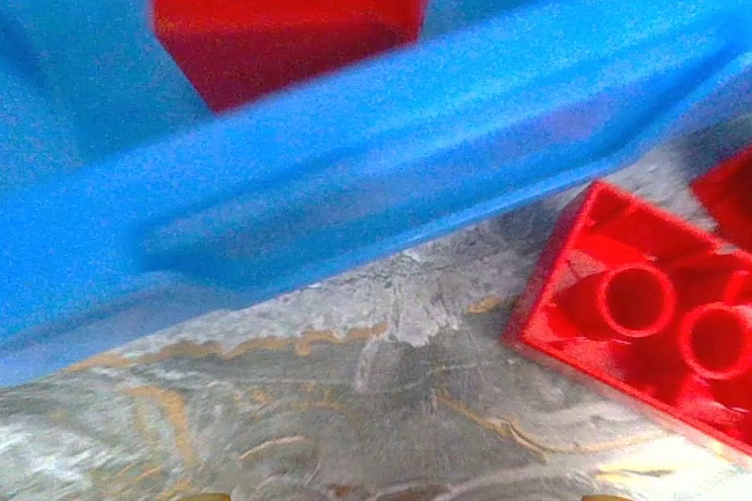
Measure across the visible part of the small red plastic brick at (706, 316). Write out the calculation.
Actual size: about 3.1 cm
Edges: (663, 413), (737, 250)
Size in pixels = sqrt((737 - 663)^2 + (413 - 250)^2) = 179 px
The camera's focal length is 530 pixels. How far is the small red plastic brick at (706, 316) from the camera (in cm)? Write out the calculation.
Depth = focal length * actual size / size in pixels = 530 * 3.1 / 179 = 9.2 cm
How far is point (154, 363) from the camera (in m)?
0.11
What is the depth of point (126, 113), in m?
0.11
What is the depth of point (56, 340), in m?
0.07
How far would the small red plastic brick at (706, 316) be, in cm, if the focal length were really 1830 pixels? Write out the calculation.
Depth = focal length * actual size / size in pixels = 1830 * 3.1 / 179 = 31.7 cm
